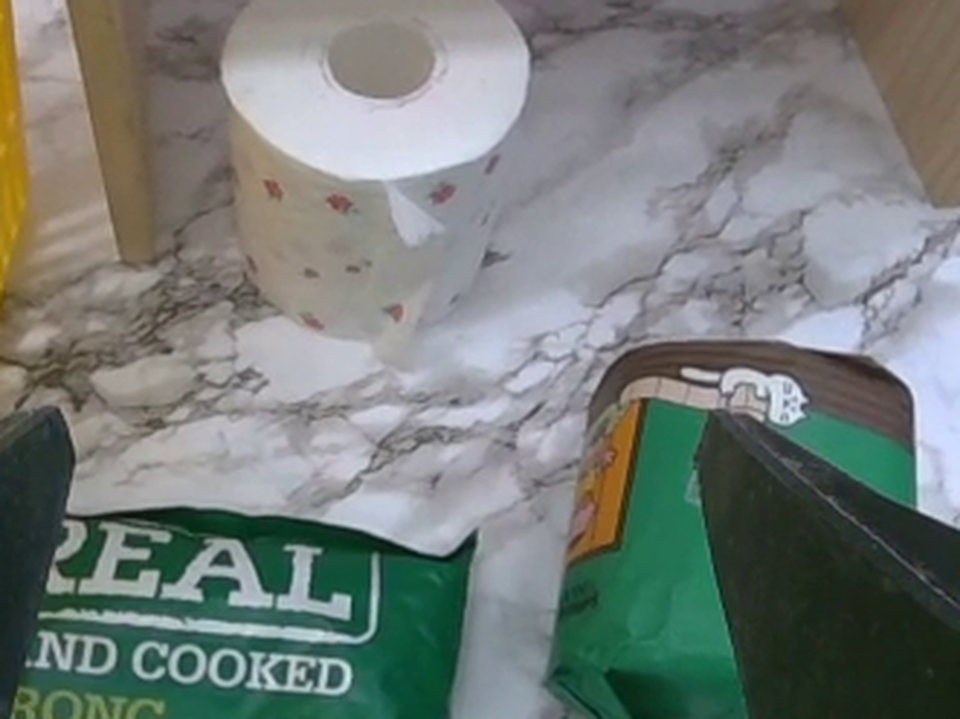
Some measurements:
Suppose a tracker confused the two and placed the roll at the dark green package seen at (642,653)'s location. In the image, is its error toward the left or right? Right
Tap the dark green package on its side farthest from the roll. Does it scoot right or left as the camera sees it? Left
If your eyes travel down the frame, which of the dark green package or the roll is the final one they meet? The dark green package
